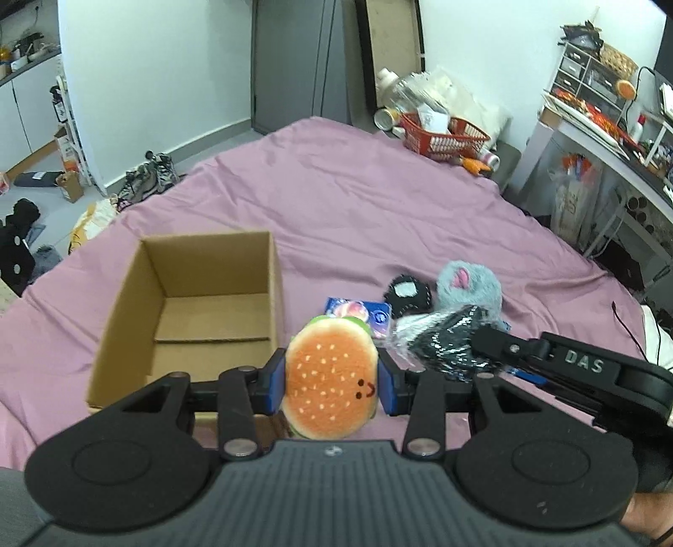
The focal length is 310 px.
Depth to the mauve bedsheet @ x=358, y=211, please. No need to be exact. 19 inches.
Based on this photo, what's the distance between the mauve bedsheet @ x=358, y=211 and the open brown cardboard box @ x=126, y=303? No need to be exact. 14 inches.
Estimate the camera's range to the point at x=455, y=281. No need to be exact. 13 inches.
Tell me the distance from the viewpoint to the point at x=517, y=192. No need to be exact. 28 inches.
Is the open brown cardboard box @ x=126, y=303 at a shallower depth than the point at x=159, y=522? No.
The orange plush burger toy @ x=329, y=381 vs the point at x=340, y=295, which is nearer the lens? The orange plush burger toy @ x=329, y=381.
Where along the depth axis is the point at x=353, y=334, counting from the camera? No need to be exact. 5 inches.
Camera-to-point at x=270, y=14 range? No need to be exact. 42 inches.
